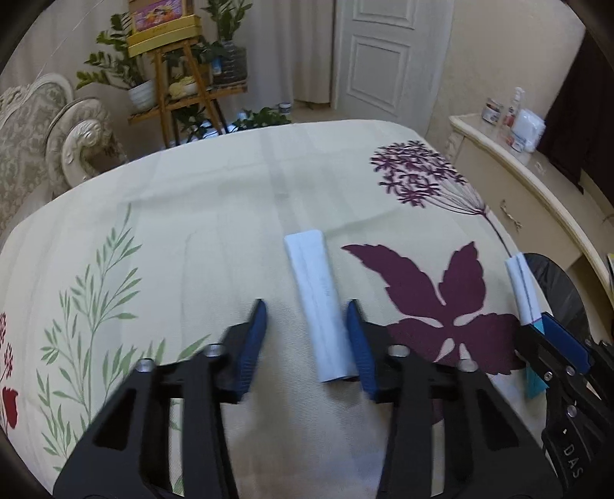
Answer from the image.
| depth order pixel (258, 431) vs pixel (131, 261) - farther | Pixel (131, 261). |
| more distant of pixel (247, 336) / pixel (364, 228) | Pixel (364, 228). |
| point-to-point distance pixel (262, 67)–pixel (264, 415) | 73 inches. |
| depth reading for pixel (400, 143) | 9 inches. |
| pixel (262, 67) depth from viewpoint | 52 inches. |
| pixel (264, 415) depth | 4 inches. |
